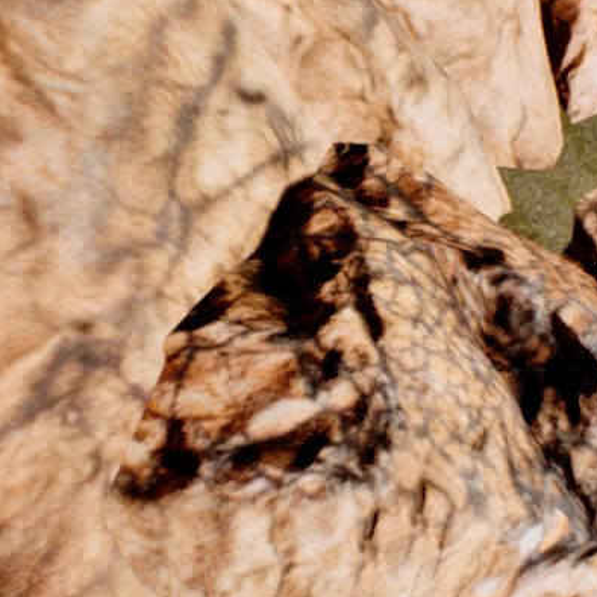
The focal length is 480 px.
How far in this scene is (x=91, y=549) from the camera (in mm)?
3207

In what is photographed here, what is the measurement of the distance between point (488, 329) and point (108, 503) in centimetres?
385

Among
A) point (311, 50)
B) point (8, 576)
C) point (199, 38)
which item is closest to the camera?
point (8, 576)

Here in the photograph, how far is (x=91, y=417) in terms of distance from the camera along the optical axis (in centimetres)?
354

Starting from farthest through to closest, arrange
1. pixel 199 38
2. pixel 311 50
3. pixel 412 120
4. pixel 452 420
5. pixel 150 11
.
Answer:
pixel 412 120 > pixel 311 50 > pixel 199 38 > pixel 150 11 > pixel 452 420

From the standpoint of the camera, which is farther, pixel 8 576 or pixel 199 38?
pixel 199 38

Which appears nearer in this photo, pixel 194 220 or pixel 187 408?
pixel 187 408

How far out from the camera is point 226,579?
3089mm

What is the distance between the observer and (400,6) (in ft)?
27.1

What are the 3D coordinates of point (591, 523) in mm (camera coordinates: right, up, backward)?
(2480, -1902, -3669)

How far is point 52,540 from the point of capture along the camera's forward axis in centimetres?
315

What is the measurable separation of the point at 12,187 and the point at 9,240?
1.27 feet

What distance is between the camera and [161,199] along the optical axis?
4359mm

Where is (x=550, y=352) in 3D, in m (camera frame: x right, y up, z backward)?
(2.61, -0.56, -4.67)

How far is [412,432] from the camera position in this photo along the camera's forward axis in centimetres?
339

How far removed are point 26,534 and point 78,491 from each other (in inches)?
13.5

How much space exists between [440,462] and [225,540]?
1.53 meters

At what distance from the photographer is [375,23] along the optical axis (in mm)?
6238

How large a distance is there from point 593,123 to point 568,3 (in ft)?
9.47

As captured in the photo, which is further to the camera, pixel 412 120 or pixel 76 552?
pixel 412 120

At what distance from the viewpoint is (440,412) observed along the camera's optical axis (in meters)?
3.55

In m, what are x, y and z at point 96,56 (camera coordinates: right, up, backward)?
(-1.61, 1.96, -4.42)

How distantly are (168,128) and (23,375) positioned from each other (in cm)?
243
